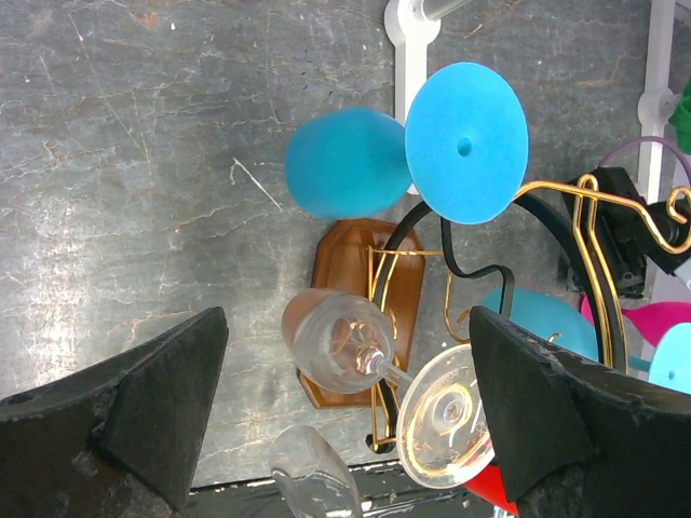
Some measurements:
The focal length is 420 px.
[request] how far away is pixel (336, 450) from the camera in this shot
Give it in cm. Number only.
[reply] 49.1
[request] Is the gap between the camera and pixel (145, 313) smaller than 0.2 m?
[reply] No.
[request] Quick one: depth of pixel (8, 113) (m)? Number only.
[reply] 0.324
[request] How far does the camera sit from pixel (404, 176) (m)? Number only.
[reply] 0.259
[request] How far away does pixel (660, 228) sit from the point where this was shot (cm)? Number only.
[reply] 30.5
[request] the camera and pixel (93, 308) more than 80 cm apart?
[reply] No.
